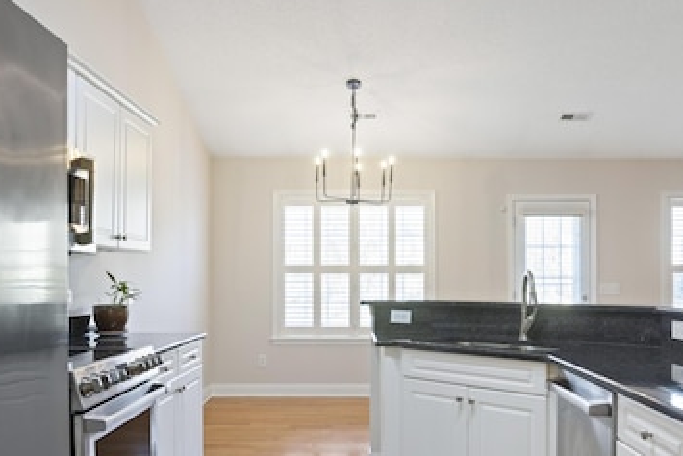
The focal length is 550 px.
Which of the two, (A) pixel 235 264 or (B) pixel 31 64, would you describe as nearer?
(B) pixel 31 64

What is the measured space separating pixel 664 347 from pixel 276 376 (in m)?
4.28

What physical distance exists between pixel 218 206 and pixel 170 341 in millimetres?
3364

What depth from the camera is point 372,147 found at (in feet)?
19.8

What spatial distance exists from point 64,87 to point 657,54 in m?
4.57

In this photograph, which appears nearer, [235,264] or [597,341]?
[597,341]

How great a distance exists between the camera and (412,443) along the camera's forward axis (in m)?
2.87

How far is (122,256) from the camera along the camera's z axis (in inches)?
146

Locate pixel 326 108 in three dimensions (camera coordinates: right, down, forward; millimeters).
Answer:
(-133, -1110, 5376)

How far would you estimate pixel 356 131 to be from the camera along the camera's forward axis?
5.80 metres

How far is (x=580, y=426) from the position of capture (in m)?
2.05

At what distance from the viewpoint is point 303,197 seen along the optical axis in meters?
6.21

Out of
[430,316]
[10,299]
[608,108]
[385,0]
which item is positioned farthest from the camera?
[608,108]

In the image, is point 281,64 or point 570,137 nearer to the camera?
point 281,64

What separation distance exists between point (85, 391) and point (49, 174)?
95 centimetres

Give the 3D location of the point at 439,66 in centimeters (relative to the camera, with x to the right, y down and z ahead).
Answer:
(84, -134, 473)

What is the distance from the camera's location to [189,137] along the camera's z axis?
5.39m

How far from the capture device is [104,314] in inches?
122

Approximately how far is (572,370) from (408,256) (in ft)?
13.2

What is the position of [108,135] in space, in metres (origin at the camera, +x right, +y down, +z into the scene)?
(-1.23, -0.47, 3.05)

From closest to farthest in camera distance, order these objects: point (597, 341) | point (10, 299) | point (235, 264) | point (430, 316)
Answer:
point (10, 299) < point (597, 341) < point (430, 316) < point (235, 264)

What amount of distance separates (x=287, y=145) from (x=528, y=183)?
2702 millimetres

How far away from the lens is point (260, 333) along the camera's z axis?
604 cm
